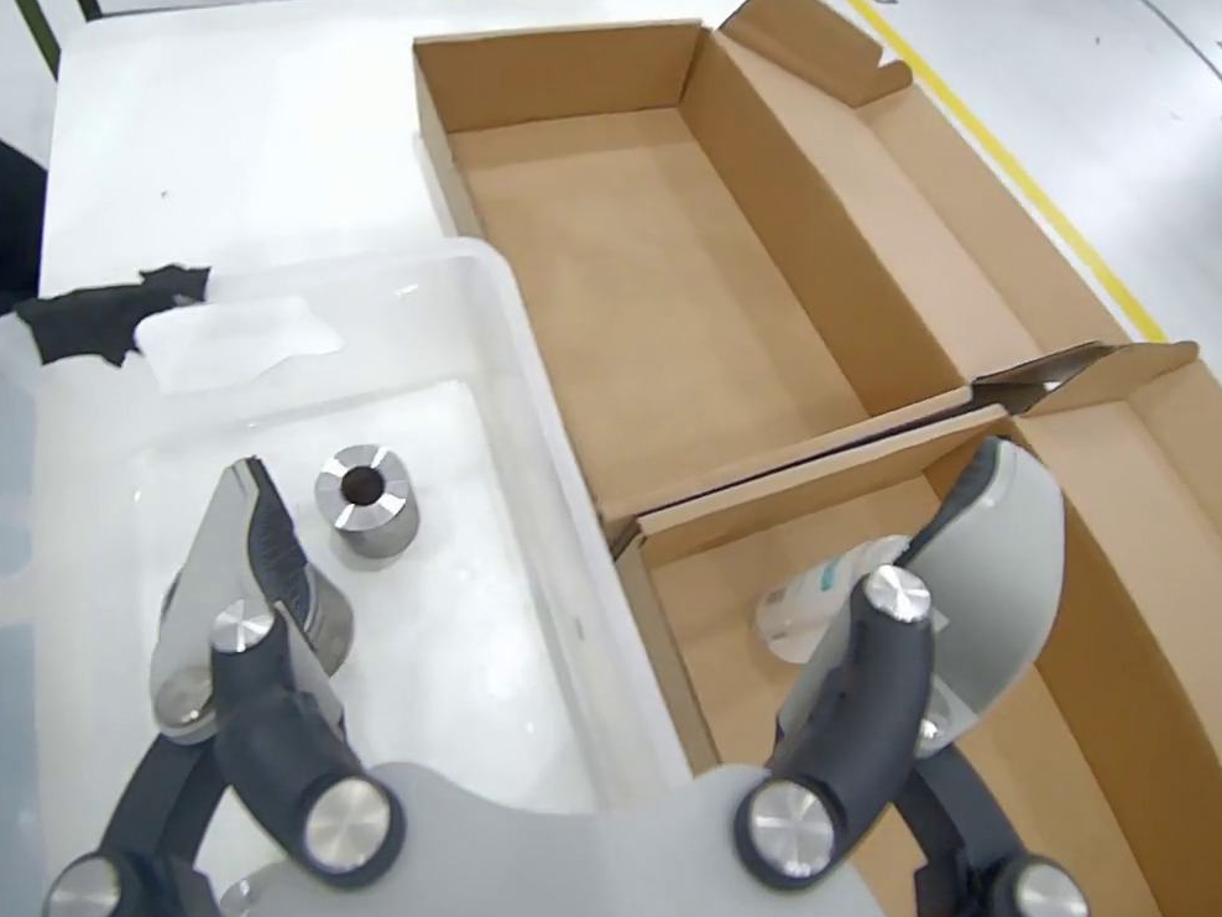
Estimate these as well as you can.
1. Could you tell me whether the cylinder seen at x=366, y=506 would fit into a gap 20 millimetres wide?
no
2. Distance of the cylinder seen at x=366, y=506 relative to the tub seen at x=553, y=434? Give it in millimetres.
87 millimetres
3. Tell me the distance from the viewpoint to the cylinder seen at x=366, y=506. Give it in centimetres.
24.2 centimetres
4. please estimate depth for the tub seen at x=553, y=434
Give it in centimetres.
21.7 centimetres
